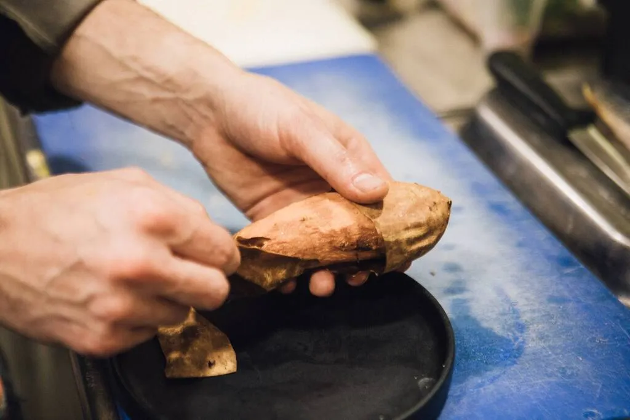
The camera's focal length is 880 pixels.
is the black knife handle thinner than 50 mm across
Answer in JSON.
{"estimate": true}

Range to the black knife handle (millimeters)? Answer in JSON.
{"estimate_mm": 772}

